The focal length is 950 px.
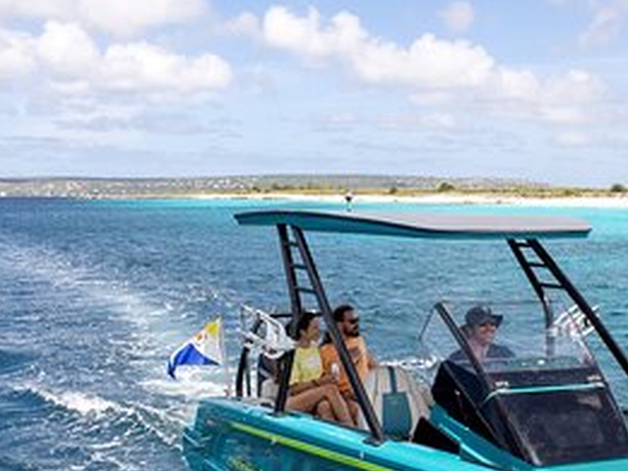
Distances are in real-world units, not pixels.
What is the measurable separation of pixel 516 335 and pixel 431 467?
1.58m

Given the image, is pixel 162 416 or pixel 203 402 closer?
pixel 203 402

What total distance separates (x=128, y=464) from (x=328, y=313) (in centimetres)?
500

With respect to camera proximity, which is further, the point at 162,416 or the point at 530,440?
the point at 162,416

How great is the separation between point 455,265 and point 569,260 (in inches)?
269

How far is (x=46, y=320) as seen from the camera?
2282cm

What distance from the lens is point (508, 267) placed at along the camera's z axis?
39.2 meters

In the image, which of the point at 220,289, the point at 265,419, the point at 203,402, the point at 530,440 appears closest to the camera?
the point at 530,440

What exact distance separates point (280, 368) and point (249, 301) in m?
19.3

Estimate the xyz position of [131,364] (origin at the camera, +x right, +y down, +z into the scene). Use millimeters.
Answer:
(-3151, 2287, 17000)

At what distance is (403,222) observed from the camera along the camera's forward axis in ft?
21.6

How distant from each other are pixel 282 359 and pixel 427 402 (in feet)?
4.08

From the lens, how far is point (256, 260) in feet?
140

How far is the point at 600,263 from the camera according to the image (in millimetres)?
40191

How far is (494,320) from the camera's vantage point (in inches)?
273

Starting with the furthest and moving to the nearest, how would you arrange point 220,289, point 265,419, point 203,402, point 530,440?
1. point 220,289
2. point 203,402
3. point 265,419
4. point 530,440

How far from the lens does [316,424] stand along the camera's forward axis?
7089 millimetres

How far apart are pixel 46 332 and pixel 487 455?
16.3 m

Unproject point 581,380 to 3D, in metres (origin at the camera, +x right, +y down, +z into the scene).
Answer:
(1.89, 1.03, 6.47)

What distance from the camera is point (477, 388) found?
21.3ft

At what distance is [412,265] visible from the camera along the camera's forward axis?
40.4 metres

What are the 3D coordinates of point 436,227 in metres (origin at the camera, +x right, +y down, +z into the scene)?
(0.84, -0.05, 6.43)

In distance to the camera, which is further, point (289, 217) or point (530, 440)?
point (289, 217)
